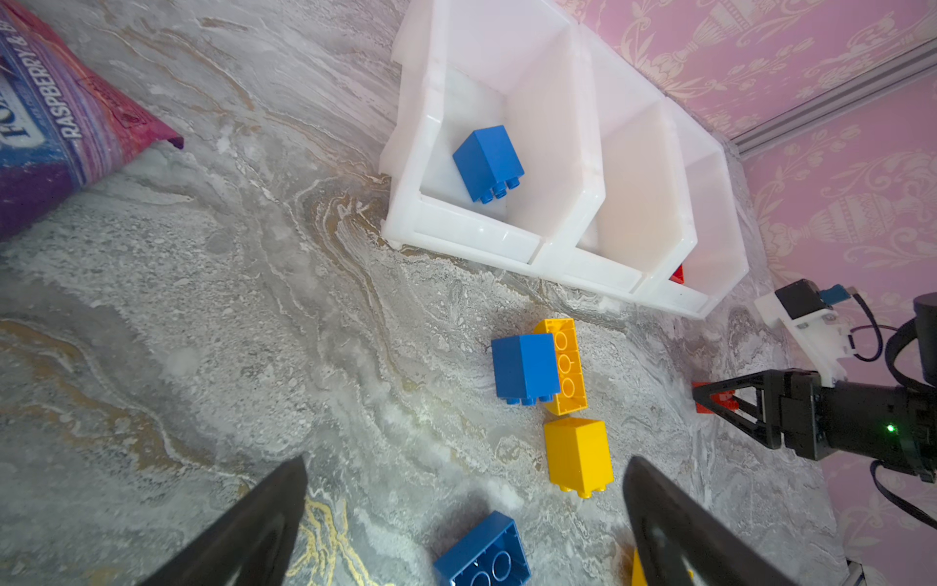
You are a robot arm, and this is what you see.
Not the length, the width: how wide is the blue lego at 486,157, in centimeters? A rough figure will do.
4 cm
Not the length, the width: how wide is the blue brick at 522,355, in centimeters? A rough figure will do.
4 cm
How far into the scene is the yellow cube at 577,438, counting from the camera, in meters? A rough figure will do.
0.22 m
